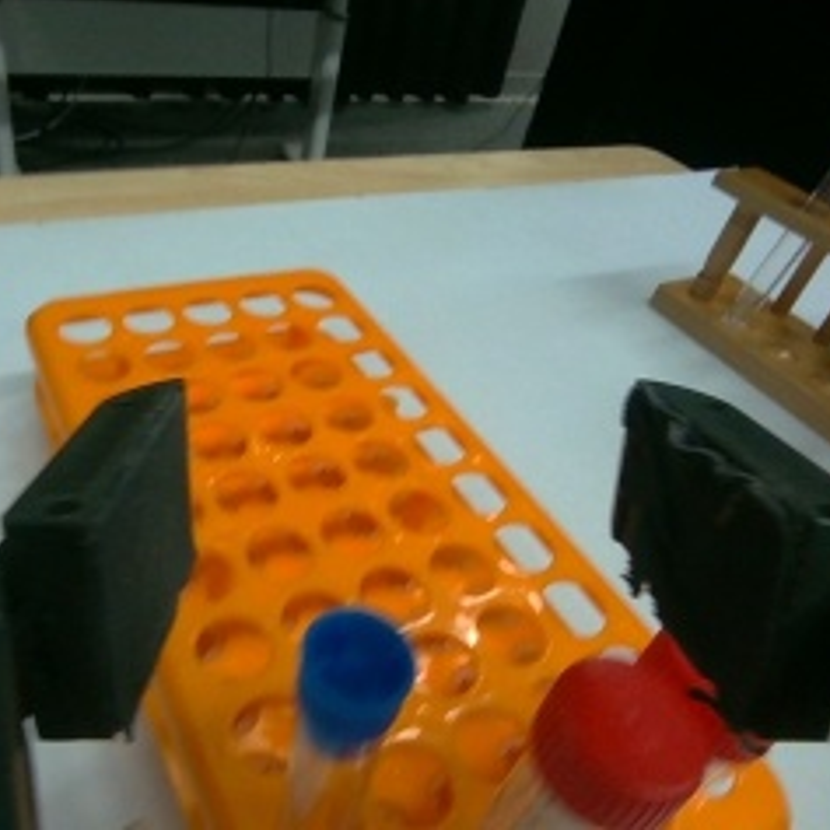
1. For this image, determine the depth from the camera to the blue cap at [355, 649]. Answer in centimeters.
10.6 centimeters
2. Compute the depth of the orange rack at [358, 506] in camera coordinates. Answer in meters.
0.220 meters
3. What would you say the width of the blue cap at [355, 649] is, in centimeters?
1.5 centimeters
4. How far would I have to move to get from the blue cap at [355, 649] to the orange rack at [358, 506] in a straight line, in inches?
4.5 inches
